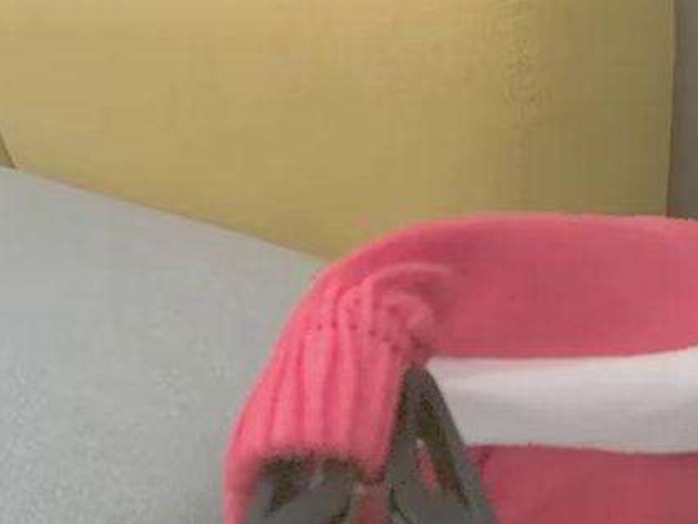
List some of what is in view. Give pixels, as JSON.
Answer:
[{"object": "garment", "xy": [685, 493]}]

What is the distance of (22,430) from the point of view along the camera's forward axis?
26.66 inches

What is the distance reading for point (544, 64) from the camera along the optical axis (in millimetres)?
715

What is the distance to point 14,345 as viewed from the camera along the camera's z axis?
31.47 inches

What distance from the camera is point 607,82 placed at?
0.770 meters

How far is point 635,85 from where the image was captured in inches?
31.95

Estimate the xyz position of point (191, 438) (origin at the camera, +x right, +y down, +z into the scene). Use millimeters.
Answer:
(-125, 143, 647)

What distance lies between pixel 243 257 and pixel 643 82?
0.464 meters

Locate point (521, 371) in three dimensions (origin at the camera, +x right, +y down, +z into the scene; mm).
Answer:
(27, 17, 124)

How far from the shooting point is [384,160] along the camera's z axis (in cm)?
82.9

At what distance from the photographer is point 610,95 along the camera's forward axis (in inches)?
30.68

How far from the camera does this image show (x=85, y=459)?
637 millimetres
